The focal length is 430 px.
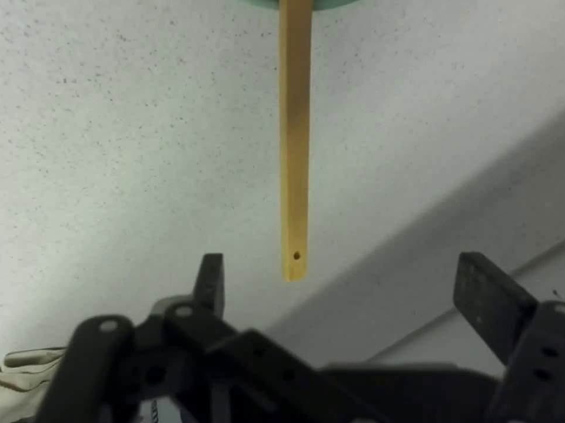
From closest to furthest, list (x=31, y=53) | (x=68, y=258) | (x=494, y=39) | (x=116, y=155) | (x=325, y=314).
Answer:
(x=31, y=53) → (x=116, y=155) → (x=494, y=39) → (x=68, y=258) → (x=325, y=314)

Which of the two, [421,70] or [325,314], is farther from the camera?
[325,314]

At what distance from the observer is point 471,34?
0.370 metres

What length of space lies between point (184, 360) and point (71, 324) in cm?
46.8

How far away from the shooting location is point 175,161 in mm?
369

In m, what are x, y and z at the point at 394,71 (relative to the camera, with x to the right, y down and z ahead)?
(0.095, -0.119, 0.374)

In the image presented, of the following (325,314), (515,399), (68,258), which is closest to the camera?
(515,399)

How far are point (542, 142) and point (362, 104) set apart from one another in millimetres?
247

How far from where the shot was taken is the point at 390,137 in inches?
17.12

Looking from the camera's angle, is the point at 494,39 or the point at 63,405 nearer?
the point at 63,405

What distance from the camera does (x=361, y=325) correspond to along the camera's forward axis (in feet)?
1.966

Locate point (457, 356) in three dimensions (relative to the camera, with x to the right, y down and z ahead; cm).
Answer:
(20.2, 16.9, 51.7)

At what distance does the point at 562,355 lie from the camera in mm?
94

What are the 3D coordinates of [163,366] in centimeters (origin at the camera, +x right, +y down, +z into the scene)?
(-3.2, 4.1, 11.2)

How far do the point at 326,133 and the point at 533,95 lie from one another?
0.221 meters

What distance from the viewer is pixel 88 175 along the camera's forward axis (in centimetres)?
35.1

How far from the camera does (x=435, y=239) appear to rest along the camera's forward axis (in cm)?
56.2

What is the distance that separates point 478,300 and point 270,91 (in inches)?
9.78

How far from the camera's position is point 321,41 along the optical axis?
329 millimetres

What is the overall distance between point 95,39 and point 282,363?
26.2 cm

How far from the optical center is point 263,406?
82 mm

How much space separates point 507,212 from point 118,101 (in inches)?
17.30

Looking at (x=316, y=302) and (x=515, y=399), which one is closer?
(x=515, y=399)
